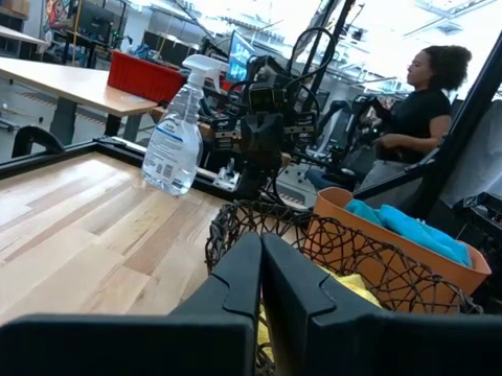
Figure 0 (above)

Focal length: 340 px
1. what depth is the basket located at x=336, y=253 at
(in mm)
538 mm
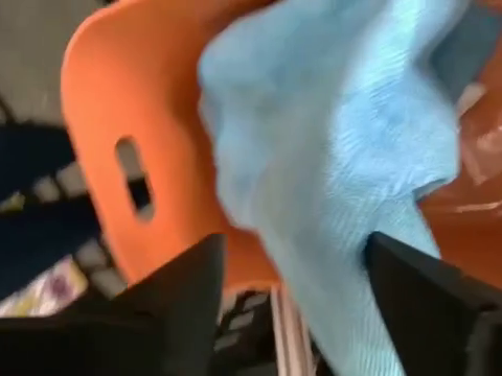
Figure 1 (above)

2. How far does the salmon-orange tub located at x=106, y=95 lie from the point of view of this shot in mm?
203 mm
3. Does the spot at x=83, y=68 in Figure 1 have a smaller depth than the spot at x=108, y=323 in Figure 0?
no
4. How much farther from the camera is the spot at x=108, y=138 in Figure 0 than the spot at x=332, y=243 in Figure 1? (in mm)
717 mm
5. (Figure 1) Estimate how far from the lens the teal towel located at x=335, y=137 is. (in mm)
103 mm
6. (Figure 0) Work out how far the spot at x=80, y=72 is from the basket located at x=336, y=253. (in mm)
2067 mm
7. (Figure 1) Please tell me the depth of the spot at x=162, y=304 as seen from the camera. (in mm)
63 mm
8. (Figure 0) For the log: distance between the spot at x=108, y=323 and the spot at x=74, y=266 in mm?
392 mm
